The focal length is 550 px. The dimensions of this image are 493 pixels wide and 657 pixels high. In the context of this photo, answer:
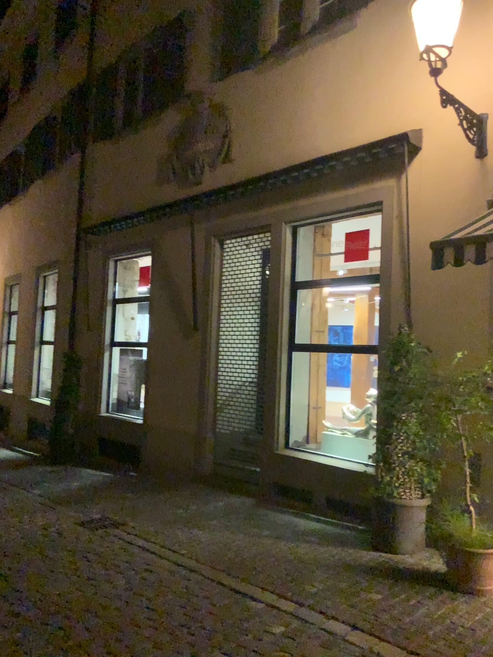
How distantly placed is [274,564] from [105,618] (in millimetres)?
1565

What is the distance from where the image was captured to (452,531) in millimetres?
4324

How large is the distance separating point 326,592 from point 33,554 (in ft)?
8.23

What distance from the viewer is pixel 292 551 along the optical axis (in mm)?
4973

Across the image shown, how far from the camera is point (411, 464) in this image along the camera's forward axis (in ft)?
15.1

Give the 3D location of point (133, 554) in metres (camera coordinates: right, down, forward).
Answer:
(-1.00, 2.08, 4.87)

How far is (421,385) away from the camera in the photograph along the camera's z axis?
4.42 meters

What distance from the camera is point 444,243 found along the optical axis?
4277 mm

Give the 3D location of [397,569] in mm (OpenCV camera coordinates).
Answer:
(1255, 2045, 4492)

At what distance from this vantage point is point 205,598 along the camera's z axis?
4.12 metres

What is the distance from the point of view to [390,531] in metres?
4.75

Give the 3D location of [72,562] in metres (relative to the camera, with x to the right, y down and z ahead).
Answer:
(-1.47, 2.04, 4.62)

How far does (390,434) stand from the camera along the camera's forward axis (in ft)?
16.1

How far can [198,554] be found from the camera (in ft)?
16.2
